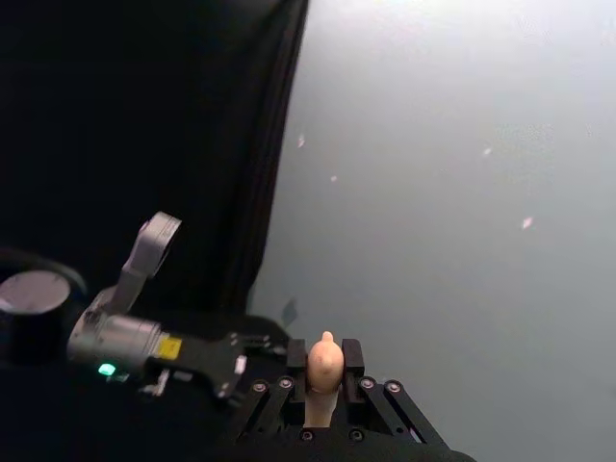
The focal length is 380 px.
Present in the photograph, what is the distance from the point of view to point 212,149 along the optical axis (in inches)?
38.63

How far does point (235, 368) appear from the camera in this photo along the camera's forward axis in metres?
0.40

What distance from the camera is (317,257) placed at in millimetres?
826

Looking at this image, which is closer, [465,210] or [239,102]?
[465,210]

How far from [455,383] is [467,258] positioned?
0.17 metres

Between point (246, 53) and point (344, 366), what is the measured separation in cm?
99.1

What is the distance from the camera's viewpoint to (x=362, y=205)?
0.72 m

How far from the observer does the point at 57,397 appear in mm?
490

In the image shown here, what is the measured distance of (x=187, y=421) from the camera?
49.9 cm

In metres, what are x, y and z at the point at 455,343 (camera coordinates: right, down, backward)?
(0.201, 0.151, -0.508)

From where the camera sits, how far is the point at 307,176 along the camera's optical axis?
0.91 m

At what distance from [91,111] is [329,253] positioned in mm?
606

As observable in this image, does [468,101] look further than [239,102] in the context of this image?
No

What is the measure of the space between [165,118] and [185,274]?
0.40 meters

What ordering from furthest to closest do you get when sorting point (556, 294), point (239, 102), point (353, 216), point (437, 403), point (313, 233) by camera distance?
point (239, 102) > point (313, 233) > point (353, 216) > point (437, 403) > point (556, 294)

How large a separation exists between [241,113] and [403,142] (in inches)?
20.49

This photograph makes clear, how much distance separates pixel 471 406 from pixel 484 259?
18.8cm

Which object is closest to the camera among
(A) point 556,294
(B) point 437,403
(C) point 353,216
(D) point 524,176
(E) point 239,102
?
(A) point 556,294

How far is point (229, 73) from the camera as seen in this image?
97.1 centimetres

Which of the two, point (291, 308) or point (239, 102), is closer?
point (291, 308)

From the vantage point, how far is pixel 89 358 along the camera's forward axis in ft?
1.20

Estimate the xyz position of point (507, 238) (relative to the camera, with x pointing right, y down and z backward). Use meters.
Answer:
(0.249, 0.009, -0.465)

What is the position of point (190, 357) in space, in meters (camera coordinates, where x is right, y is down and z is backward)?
(-0.121, 0.132, -0.394)
